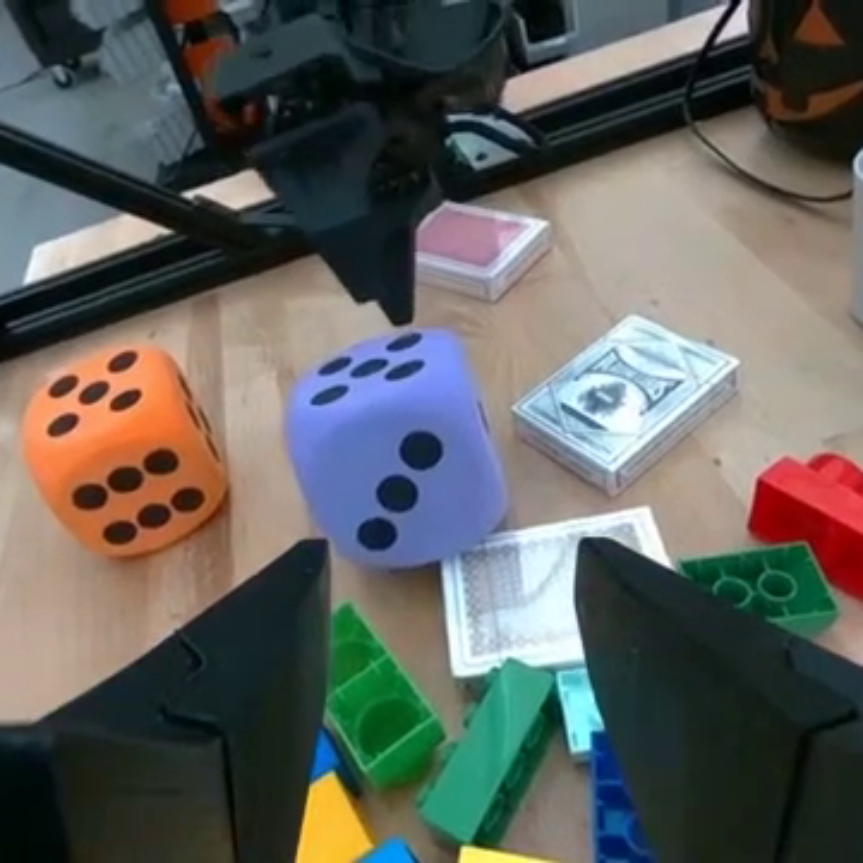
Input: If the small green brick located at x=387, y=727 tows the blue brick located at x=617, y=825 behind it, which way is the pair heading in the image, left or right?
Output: left
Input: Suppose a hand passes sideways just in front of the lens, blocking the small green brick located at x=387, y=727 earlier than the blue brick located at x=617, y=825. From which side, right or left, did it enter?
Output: left
